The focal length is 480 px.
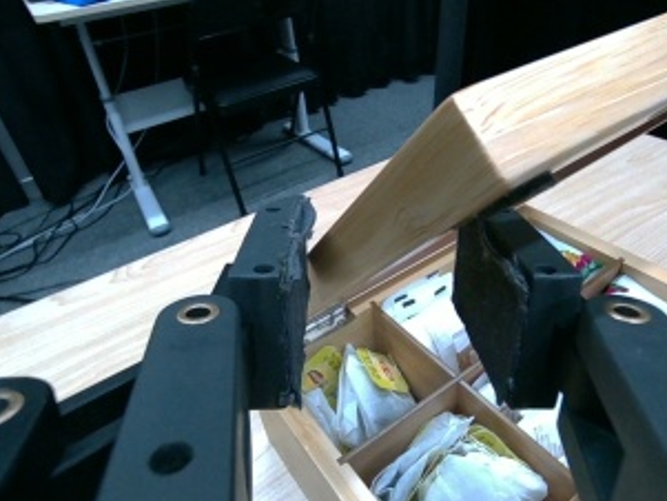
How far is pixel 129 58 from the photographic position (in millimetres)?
1938

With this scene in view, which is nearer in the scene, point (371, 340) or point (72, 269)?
point (371, 340)

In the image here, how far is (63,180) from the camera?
6.379 feet

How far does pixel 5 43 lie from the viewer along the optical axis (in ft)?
5.592

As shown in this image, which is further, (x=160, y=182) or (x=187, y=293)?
(x=160, y=182)

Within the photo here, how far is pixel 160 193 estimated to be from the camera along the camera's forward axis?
1977mm

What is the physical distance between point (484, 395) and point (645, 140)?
49.5 centimetres

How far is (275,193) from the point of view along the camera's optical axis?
6.192 ft

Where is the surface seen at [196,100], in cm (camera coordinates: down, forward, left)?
(-53.1, 172.0, 48.5)

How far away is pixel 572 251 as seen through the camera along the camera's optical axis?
0.302 m

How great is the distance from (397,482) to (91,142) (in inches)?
84.92

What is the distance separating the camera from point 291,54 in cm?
200.9

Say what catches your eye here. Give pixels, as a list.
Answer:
- open lid [546,116]

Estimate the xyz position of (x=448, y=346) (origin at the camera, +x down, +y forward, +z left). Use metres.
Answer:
(0.053, 0.263, -0.064)

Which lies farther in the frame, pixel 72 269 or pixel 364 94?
pixel 364 94

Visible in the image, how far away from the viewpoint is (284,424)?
23.3cm

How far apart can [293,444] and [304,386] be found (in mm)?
35

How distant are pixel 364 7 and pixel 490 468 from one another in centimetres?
269.4
